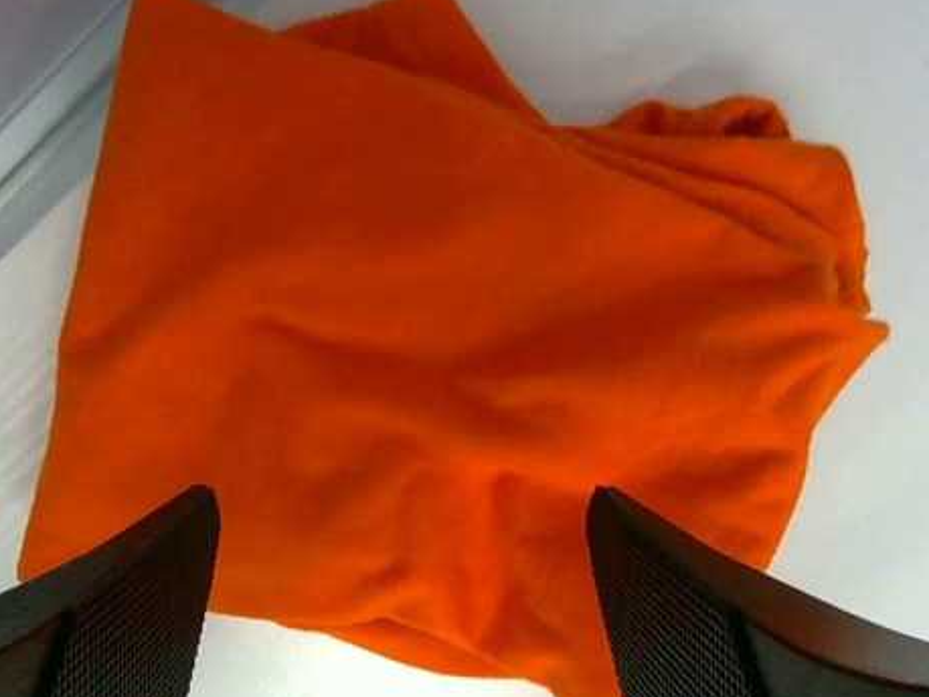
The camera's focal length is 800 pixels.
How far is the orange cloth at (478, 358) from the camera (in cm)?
19.9
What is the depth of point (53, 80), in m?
0.207
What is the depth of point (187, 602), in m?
0.128
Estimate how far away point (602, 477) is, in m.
0.205
